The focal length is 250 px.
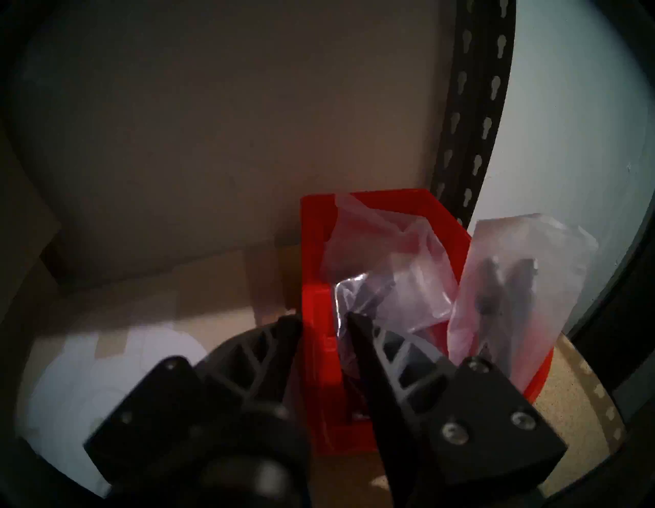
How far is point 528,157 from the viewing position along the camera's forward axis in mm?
296

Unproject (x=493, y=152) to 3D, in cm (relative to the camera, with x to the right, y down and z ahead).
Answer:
(20.6, -12.3, 28.0)

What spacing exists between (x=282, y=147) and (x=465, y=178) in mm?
194

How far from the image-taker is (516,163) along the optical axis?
298 millimetres

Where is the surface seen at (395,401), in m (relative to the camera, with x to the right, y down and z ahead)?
(0.019, 0.041, 0.064)

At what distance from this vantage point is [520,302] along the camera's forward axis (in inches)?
3.40

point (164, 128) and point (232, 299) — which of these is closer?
point (232, 299)

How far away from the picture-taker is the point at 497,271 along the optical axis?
0.10 meters

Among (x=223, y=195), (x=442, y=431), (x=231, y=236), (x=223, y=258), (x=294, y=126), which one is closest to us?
(x=442, y=431)

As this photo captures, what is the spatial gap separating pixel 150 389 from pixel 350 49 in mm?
251

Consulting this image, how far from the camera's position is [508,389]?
6.0 cm

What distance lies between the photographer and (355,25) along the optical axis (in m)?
0.17

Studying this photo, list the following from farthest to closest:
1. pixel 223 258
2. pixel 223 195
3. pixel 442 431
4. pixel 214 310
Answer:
pixel 223 195 → pixel 223 258 → pixel 214 310 → pixel 442 431

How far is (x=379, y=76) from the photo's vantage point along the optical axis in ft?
0.67

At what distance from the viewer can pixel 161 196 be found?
22.4cm

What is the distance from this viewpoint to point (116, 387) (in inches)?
4.12

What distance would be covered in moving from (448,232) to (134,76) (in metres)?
0.26

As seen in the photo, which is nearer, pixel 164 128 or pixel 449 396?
pixel 449 396

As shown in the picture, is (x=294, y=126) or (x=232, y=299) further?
(x=294, y=126)

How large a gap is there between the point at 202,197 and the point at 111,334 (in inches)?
5.82

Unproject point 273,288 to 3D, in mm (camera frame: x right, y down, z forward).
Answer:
(-34, 23, 160)

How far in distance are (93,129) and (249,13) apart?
160 mm

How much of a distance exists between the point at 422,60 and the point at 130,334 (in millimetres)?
310
